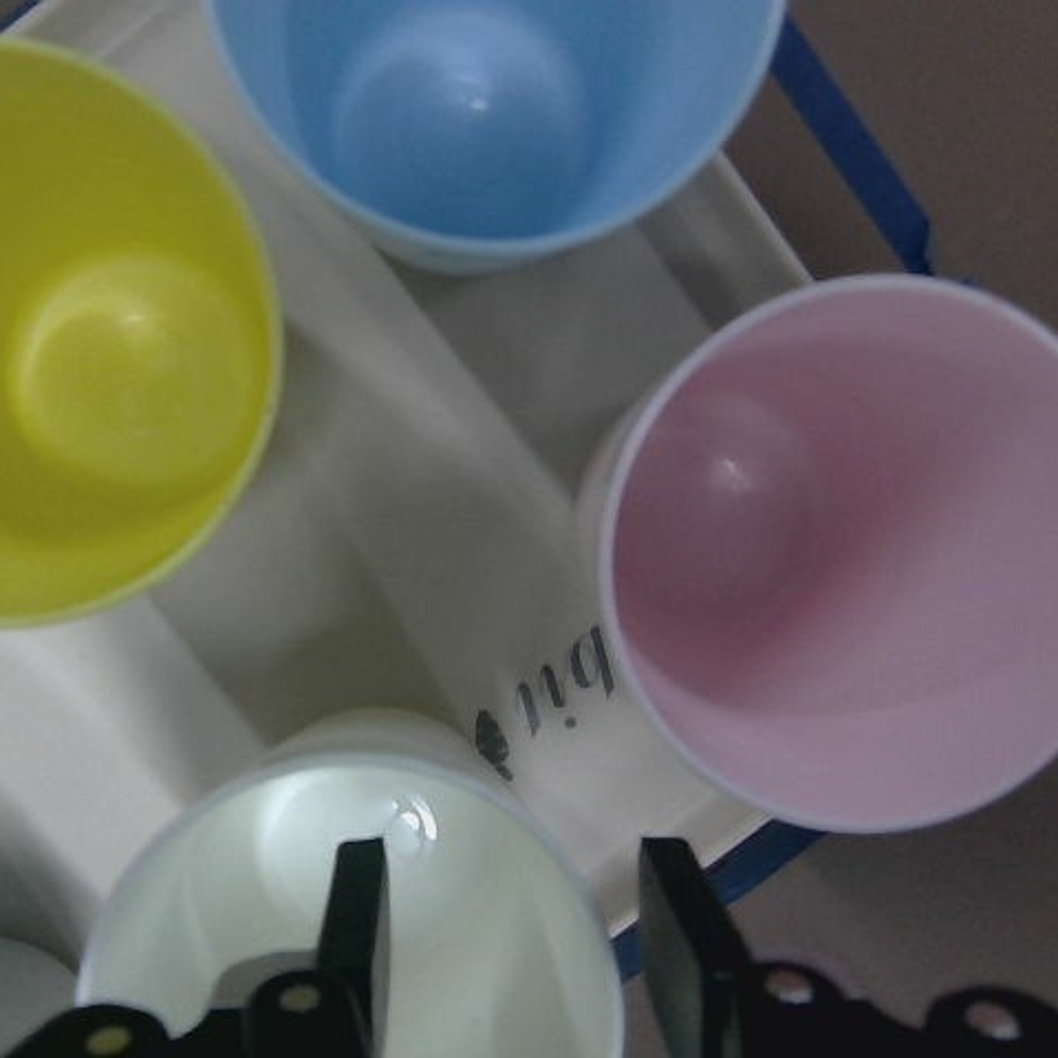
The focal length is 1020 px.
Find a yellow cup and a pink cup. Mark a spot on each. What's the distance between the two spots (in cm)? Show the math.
Yellow cup: at (3, 314), depth ≈ 19.9 cm
Pink cup: at (865, 549), depth ≈ 19.6 cm
Difference in the image plane ≈ 17.3 cm
Depth difference = 19.9 - 19.6 = 0.3 cm
Straight-line distance = √(difference in the image plane² + depth difference²) = √(17.3² + 0.3²) = 17.3 cm
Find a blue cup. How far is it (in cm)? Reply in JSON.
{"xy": [488, 133], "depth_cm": 21.0}
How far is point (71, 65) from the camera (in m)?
0.130
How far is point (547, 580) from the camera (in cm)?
22.0
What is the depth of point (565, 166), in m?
0.211
